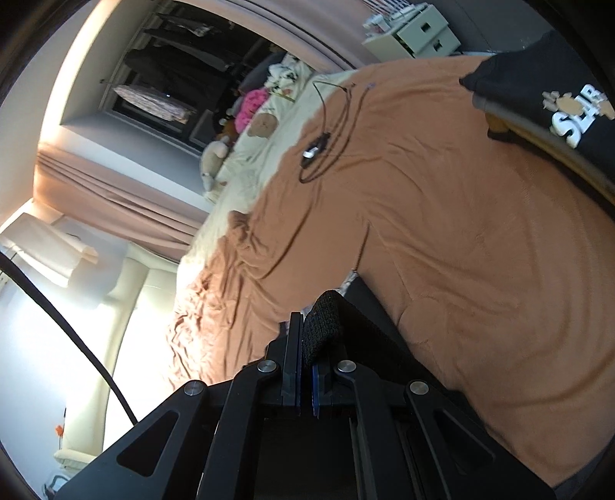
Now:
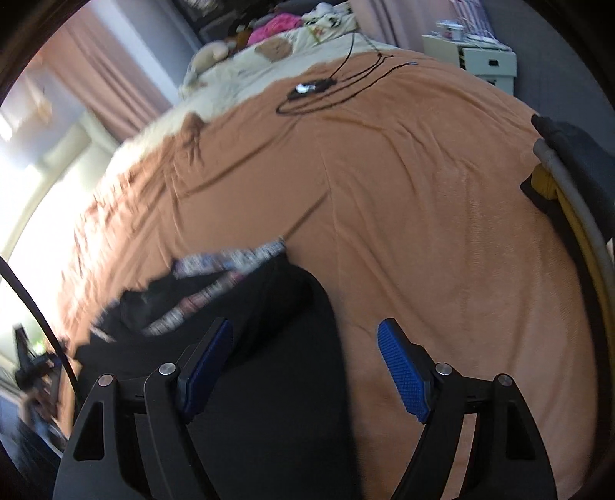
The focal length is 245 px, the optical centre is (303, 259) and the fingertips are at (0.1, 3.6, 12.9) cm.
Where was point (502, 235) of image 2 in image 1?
[488, 183]
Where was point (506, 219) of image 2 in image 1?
[486, 169]
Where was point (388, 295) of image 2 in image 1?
[433, 267]
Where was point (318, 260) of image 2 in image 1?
[383, 271]
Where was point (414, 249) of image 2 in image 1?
[439, 228]
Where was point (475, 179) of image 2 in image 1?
[456, 154]
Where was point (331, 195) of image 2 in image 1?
[372, 224]
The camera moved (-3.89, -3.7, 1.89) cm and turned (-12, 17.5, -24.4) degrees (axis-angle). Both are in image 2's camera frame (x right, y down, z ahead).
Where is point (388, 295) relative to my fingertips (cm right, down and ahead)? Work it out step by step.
In image 1: (433, 267)
Lens distortion: too large to triangulate
Depth by eye: about 22.0 cm
Right of the camera: about 8.0 cm
Down from the camera: about 3.5 cm
From the fingertips = (right, down, depth) - fingertips = (8.0, 3.5, 22.0) - (0.1, 3.6, 12.9) = (7.9, -0.1, 9.1) cm
Between the fingers? no
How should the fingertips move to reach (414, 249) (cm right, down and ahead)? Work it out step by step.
In image 1: (439, 228)
Lens distortion: too large to triangulate
Depth by eye: about 22.9 cm
Right of the camera: about 11.1 cm
Down from the camera: about -1.0 cm
From the fingertips = (right, down, depth) - fingertips = (11.1, -1.0, 22.9) - (0.1, 3.6, 12.9) = (11.0, -4.6, 10.0) cm
Between the fingers? no
